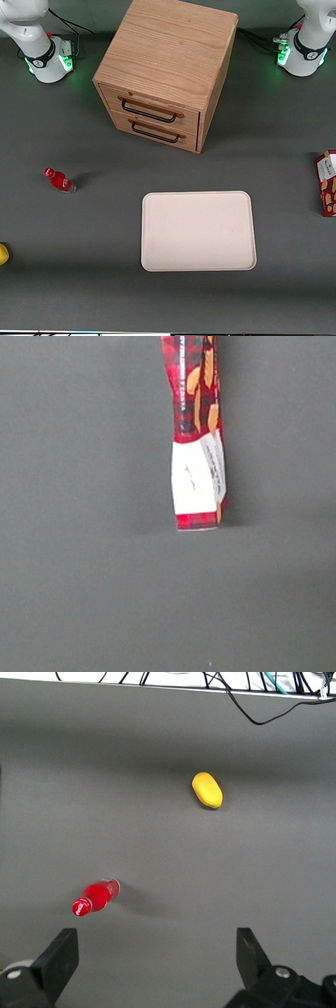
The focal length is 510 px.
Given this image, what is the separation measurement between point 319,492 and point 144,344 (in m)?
0.26

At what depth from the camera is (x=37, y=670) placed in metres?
0.69

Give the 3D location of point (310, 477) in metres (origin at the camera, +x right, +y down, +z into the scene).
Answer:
(0.166, -0.031, 0.574)

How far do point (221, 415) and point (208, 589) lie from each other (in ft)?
0.70

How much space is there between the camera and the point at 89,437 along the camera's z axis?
0.60m

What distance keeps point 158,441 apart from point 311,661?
0.34 m

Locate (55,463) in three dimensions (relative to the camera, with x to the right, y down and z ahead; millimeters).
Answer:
(-126, -46, 609)

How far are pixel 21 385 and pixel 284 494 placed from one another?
318 mm

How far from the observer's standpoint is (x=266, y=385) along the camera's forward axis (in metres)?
0.55

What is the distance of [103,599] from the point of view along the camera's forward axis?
65.0 cm

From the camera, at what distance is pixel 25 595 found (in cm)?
66.4

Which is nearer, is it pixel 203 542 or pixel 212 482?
pixel 212 482

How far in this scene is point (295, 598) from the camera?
616 millimetres

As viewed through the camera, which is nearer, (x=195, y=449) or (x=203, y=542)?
(x=195, y=449)

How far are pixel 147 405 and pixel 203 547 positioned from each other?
0.583 ft

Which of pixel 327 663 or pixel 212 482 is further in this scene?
pixel 327 663

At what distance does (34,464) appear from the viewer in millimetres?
613

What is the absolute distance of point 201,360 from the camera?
48.2 centimetres

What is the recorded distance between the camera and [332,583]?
605mm

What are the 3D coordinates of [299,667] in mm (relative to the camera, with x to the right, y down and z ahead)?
(173, 215, 642)

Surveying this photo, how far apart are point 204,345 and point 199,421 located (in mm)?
71
